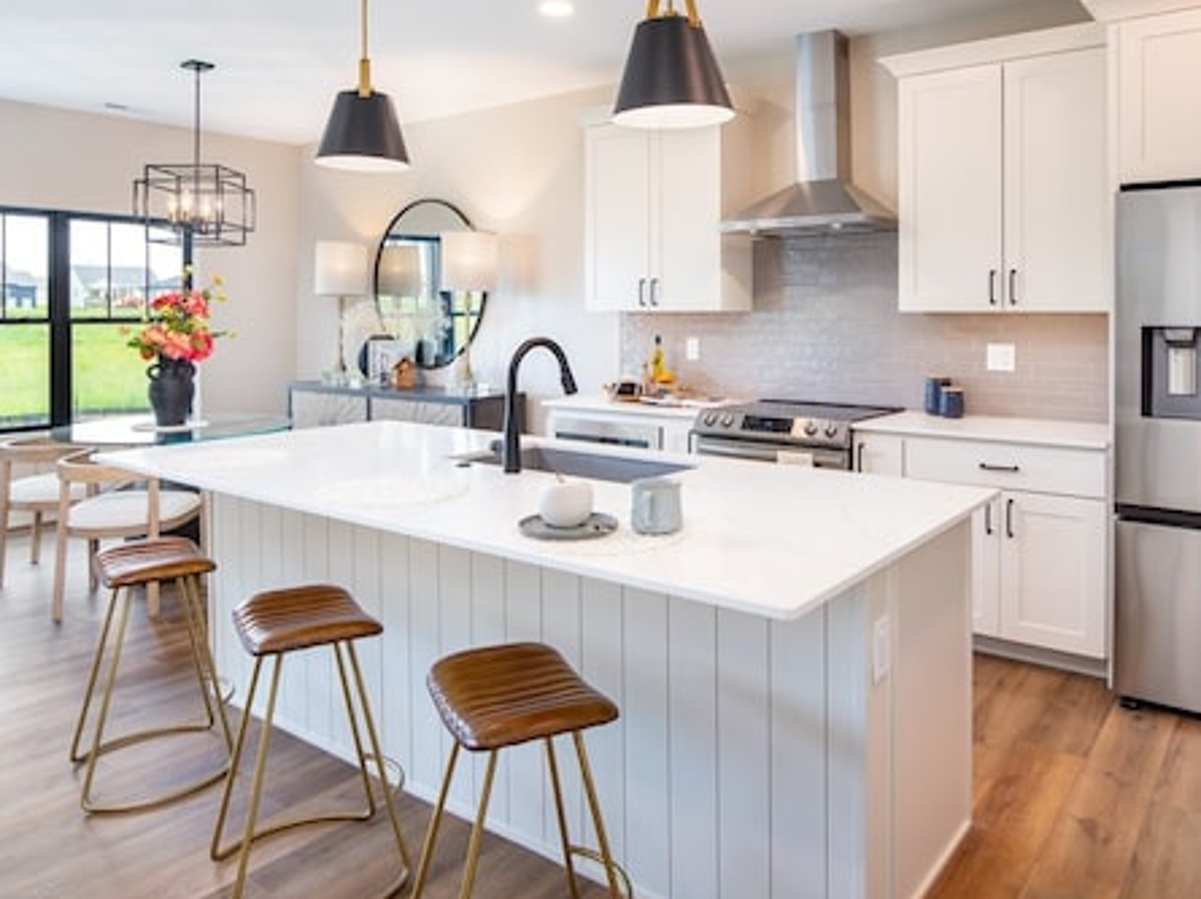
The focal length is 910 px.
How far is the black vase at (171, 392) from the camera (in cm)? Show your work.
Edge pixels: (169, 357), (169, 428)
True size ≈ 34.4 cm
Size in the image = 428 − 357 = 71 px
Depth = focal length × true size / size in the image = 910 × 34.4 / 71 = 440.9 cm
